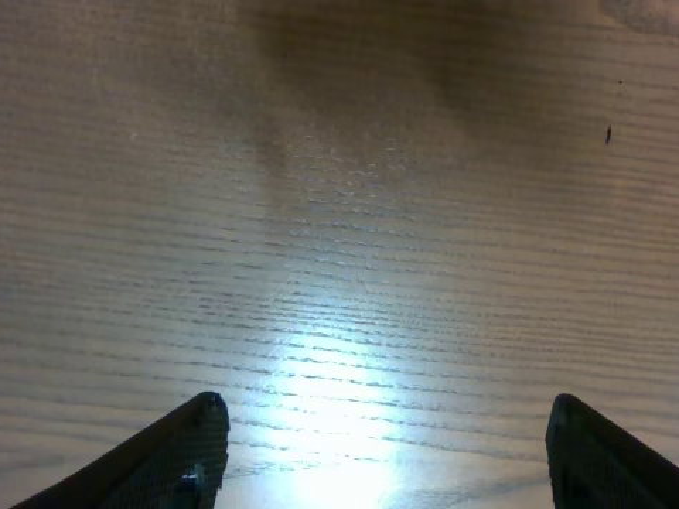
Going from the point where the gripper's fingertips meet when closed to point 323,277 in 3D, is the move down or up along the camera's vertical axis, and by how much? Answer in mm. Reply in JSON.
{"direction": "up", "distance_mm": 25}

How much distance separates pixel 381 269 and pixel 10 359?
14.0cm

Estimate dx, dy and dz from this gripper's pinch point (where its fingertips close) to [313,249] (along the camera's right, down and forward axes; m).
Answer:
(-0.017, -0.036, 0.075)

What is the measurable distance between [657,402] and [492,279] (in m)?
0.099

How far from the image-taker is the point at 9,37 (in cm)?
15.1

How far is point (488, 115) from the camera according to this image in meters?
0.158

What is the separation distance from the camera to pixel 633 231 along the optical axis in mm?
169

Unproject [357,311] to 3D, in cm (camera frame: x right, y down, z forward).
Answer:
(0.7, 2.2, 17.6)

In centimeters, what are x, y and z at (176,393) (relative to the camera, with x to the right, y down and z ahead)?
(-6.3, 5.4, 18.3)

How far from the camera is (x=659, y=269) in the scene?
0.174 m

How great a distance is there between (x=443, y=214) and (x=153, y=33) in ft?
0.370

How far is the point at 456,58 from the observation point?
0.153m

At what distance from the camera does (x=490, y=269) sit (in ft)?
0.566

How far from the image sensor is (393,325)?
178mm

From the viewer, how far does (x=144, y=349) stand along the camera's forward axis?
0.178m

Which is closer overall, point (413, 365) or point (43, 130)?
point (43, 130)

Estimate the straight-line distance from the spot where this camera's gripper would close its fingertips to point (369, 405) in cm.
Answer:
9.5

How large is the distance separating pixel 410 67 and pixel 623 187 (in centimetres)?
9.2

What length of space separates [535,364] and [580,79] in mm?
111

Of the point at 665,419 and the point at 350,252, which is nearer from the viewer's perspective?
the point at 350,252

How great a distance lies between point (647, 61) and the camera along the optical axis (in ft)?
0.504

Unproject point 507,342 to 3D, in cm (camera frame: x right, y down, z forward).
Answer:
(6.8, 3.6, 18.0)

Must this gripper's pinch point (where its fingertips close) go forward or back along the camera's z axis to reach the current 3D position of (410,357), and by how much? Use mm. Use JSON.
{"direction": "forward", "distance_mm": 86}

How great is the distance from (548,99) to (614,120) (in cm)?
2.7
